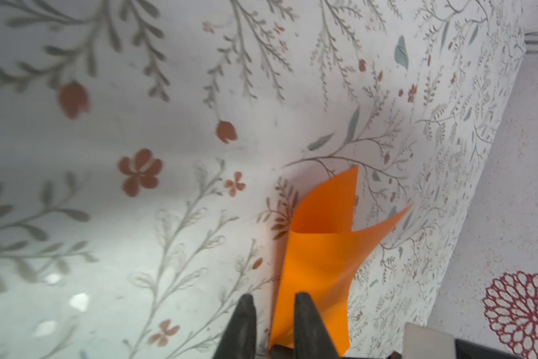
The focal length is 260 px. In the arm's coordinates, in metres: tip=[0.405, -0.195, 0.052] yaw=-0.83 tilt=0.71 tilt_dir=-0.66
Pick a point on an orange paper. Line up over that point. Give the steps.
Orange paper: pixel (315, 263)
Going straight down, the gripper lands at: (208, 238)
Offset right in the image ~ 0.063 m
Offset up in the image ~ -0.039 m
Image right, in the arm's axes = (cos(yaw), sin(yaw)) = (cos(-0.83), sin(-0.83)) = (0.675, -0.738)
Image up, in the arm's axes = (-sin(yaw), cos(yaw)) = (0.738, 0.675)
Move = offset right * image right + offset up * image up = 0.063 * (0.675, -0.738) + (-0.039) * (0.738, 0.675) = (0.014, -0.073) m
Goal = tip + move = (0.405, -0.195) + (0.014, -0.073) = (0.419, -0.268) m
Distance to move = sqrt(0.014**2 + (-0.073)**2) = 0.074 m
Already lined up (within 0.02 m)? 0.074 >= 0.02, so no
